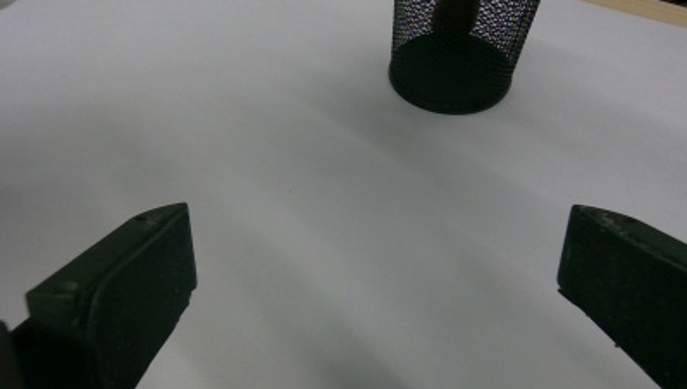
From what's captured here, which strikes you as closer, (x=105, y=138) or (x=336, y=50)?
(x=105, y=138)

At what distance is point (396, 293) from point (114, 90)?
0.797ft

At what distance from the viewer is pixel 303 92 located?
0.257m

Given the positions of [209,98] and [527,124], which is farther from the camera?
[209,98]

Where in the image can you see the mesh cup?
(458, 38)

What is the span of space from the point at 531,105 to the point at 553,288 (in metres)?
0.128

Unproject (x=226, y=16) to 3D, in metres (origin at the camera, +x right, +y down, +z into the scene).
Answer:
(-0.103, -0.156, 0.325)

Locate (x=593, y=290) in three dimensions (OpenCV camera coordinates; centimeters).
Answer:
(5.3, 2.0, 8.0)

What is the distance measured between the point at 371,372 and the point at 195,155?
0.156 meters

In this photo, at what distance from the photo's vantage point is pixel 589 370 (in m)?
0.145

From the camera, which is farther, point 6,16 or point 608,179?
point 6,16

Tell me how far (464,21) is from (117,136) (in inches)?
8.54

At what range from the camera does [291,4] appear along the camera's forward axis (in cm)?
33.7

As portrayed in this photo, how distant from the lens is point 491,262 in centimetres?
17.4

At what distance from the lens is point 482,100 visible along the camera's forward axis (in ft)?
0.769

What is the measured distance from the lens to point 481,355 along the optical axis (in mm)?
149

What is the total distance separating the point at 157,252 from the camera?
7.1 centimetres

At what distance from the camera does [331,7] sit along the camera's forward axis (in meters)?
0.330
